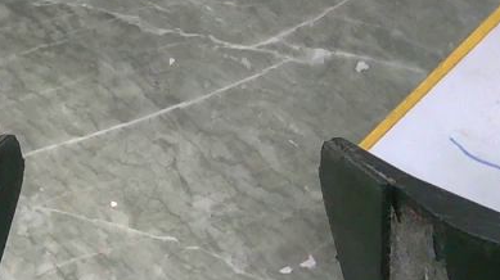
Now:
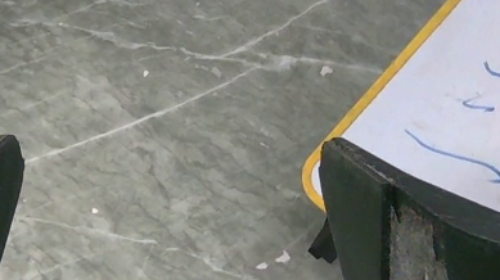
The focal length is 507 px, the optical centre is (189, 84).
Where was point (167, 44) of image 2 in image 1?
[195, 31]
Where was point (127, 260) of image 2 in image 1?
[146, 257]
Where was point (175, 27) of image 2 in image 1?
[204, 13]
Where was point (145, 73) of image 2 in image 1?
[171, 61]
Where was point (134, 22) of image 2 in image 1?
[161, 6]
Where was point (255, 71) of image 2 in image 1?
[286, 63]
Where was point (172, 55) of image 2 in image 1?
[200, 43]
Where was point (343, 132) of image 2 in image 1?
[381, 136]
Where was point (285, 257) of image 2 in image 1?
[311, 262]
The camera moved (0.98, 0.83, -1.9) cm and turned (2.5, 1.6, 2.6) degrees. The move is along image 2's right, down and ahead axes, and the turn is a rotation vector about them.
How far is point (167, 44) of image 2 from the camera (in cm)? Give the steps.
Same point in image 1: (195, 31)
Lens distortion: small
Without the rotation = (195, 31) rotated by (-2.5, -1.6, -2.6) degrees = (179, 53)
Shift in x = 179 − 167 = 12 px
Pixels from centre = 179 − 189 = -10 px
Depth = (focal length × move right − pixels from centre × move ahead) / shift = (507 × 0.98 − (-10) × (-1.9)) / 12 = (496.86 − 19) / 12 = 477.86 / 12 = 39.8 cm
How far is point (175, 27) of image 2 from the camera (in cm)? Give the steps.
Same point in image 1: (204, 13)
Lens distortion: small
Without the rotation = (204, 13) rotated by (-2.5, -1.6, -2.6) degrees = (187, 35)
Shift in x = 187 − 175 = 12 px
Pixels from centre = 187 − 189 = -2 px
Depth = (focal length × move right − pixels from centre × move ahead) / shift = (507 × 0.98 − (-2) × (-1.9)) / 12 = (496.86 − 3.8) / 12 = 493.06 / 12 = 41.1 cm
